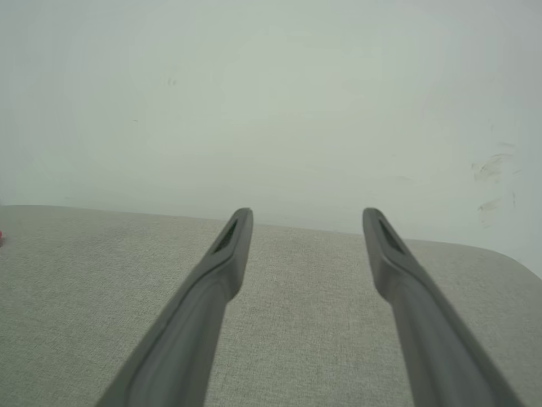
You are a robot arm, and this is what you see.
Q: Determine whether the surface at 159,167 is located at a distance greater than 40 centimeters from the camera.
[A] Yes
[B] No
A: A
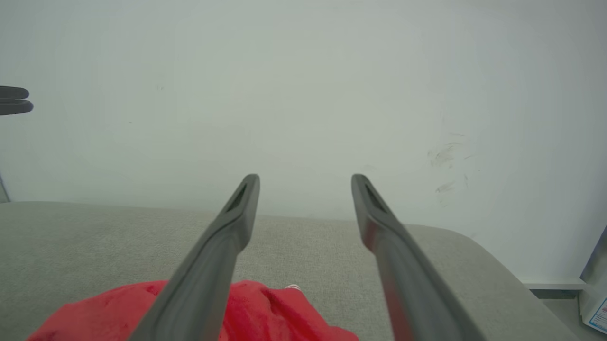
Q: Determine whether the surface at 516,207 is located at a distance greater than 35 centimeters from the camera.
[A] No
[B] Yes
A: B
